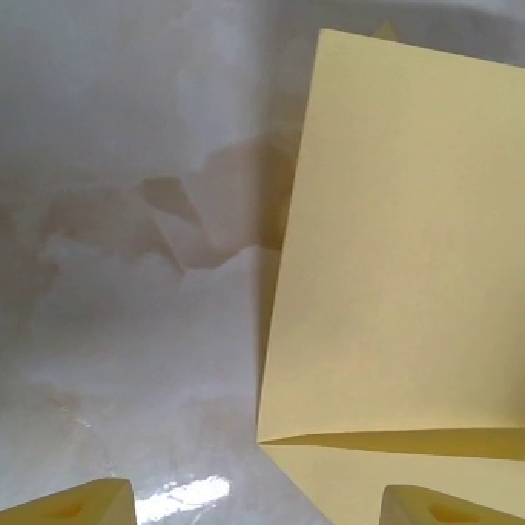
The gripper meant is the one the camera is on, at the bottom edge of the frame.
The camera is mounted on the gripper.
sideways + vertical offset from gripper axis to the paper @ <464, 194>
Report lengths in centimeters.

4.9cm to the right, 3.0cm up

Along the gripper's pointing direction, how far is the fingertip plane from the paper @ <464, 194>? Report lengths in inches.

approximately 2.8in

